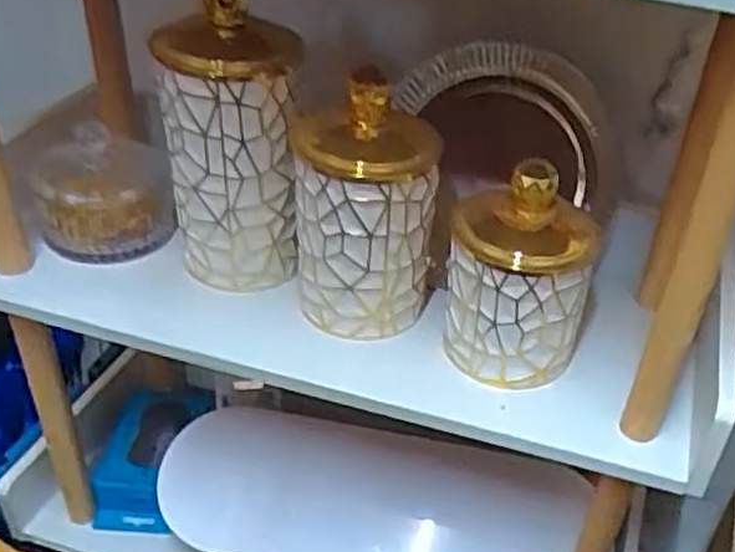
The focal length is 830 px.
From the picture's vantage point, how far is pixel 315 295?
635 mm

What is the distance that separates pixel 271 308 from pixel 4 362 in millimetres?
469

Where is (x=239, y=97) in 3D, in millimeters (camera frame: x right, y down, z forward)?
(-86, -123, 599)

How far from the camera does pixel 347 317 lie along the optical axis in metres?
0.632

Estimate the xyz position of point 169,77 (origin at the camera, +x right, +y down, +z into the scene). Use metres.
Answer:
(-0.135, -0.138, 0.613)

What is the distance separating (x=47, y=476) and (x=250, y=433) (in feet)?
0.677

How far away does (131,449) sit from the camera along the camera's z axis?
0.901 meters

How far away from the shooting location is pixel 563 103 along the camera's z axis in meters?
0.717

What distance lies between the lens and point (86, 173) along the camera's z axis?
716mm

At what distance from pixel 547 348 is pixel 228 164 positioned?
0.872 ft

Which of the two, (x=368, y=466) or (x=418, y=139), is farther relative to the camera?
(x=368, y=466)

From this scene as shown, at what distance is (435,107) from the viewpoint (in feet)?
2.541

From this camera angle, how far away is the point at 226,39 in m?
0.629

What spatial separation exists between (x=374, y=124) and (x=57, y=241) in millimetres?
298

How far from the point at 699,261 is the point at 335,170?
0.804 ft

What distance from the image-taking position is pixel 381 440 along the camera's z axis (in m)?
0.824

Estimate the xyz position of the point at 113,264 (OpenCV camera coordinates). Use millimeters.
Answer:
(-205, -8, 720)

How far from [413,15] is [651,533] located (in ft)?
2.184

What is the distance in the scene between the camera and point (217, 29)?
0.628 meters
